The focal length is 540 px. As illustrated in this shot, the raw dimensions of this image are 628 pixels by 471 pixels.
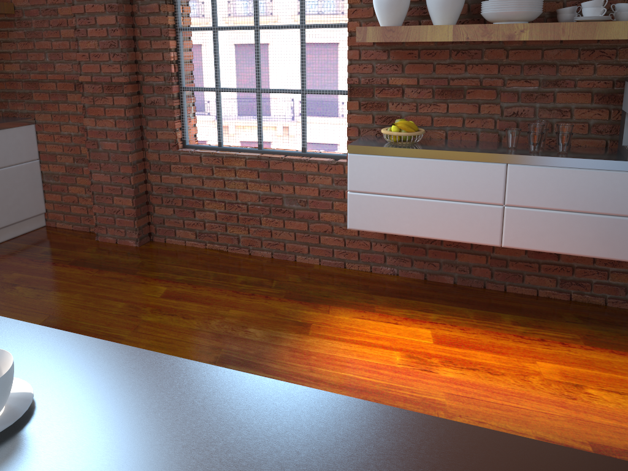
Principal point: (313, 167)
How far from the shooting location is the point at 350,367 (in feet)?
7.82

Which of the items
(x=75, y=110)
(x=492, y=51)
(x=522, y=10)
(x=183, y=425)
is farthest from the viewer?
(x=75, y=110)

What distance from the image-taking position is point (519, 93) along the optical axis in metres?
2.86

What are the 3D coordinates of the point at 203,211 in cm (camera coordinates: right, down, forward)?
(-77, 30, 375)

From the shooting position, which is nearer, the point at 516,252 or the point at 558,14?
the point at 558,14

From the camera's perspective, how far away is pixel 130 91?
11.9ft

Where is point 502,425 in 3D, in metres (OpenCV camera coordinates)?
(0.70, 0.96, 2.02)

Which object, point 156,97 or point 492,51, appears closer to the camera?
point 492,51

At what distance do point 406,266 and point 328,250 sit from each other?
0.50 metres

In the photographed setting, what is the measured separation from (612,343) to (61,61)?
3873 millimetres

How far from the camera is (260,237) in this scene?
3.63 metres

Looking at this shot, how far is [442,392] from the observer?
2.21m

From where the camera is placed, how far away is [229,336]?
2.65m

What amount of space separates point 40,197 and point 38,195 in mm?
25

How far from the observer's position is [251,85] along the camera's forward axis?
279 inches

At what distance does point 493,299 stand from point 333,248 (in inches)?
39.6

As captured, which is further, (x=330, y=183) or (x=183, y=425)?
(x=330, y=183)

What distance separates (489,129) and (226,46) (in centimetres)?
479

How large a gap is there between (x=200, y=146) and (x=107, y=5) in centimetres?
109

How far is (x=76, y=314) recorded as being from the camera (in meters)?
2.88

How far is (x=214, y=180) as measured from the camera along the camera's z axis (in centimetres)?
365

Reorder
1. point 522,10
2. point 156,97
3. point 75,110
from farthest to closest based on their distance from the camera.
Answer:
point 75,110, point 156,97, point 522,10

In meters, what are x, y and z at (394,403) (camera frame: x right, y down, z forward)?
(0.32, 0.94, 2.14)
